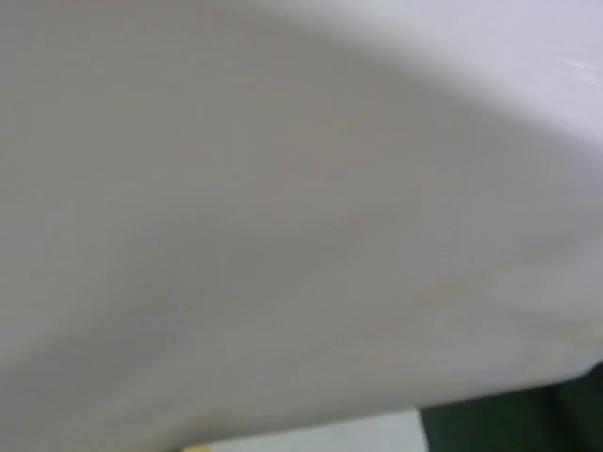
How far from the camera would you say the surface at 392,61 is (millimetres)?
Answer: 257 millimetres
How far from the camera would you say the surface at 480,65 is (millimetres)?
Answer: 264 millimetres
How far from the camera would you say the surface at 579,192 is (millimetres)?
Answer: 295 millimetres
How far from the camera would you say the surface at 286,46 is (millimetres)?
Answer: 236 millimetres
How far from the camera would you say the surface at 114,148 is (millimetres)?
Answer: 198 millimetres
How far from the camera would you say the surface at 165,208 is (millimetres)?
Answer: 201 millimetres
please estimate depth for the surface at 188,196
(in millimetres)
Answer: 206 millimetres
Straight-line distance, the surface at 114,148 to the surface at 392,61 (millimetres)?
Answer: 188 millimetres
